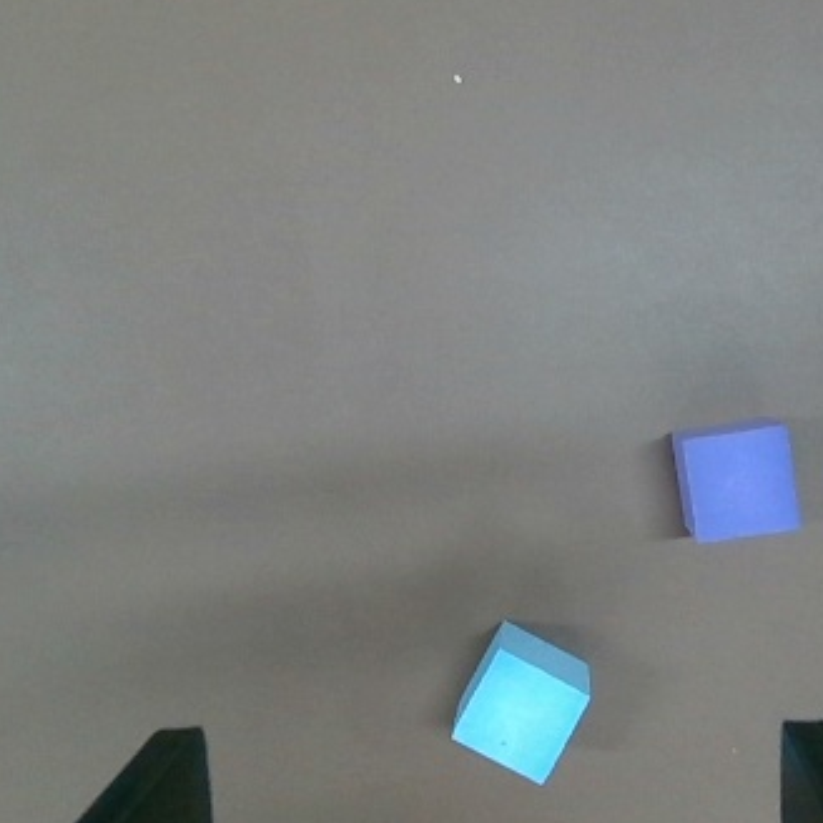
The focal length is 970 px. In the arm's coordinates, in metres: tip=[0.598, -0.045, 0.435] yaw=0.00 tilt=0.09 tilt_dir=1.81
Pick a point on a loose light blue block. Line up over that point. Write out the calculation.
Loose light blue block: pixel (518, 703)
Spot straight below the gripper: (552, 462)
Offset right in the image ≈ -0.019 m
Offset up in the image ≈ -0.131 m
Image right, in the arm's axes = (cos(yaw), sin(yaw)) = (cos(0.00), sin(0.00)) = (1.000, 0.000)
Image up, in the arm's axes = (-sin(yaw), cos(yaw)) = (0.000, 1.000)
Move = offset right · image right + offset up · image up = -0.019 · (1.000, 0.000) + (-0.131) · (0.000, 1.000) = (-0.019, -0.131) m
Goal = tip + move = (0.598, -0.045) + (-0.019, -0.131) = (0.579, -0.176) m
Distance to move = √((-0.019)² + (-0.131)²) = 0.132 m
Lined up before the move (within 0.02 m)? 0.132 ≥ 0.02, so no
